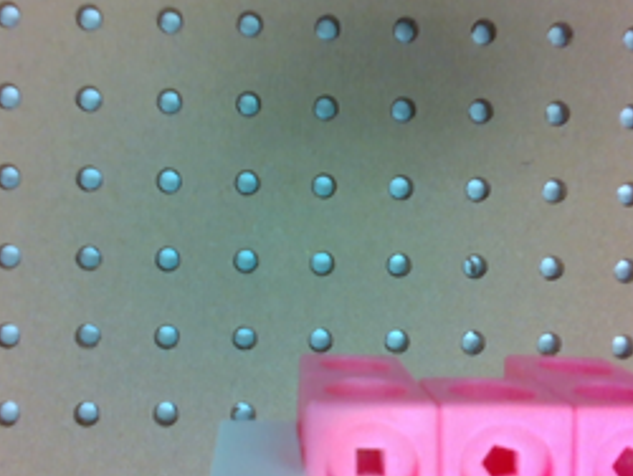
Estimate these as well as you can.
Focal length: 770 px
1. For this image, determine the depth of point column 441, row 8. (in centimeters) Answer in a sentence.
The scene depth at point column 441, row 8 is 24.3 cm.
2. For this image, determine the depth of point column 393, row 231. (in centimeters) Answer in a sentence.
The scene depth at point column 393, row 231 is 24.3 cm.
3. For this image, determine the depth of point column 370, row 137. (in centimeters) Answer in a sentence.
The scene depth at point column 370, row 137 is 24.1 cm.
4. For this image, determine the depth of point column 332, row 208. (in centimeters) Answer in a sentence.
The scene depth at point column 332, row 208 is 24.1 cm.
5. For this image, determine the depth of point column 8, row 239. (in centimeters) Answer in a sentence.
The scene depth at point column 8, row 239 is 23.2 cm.
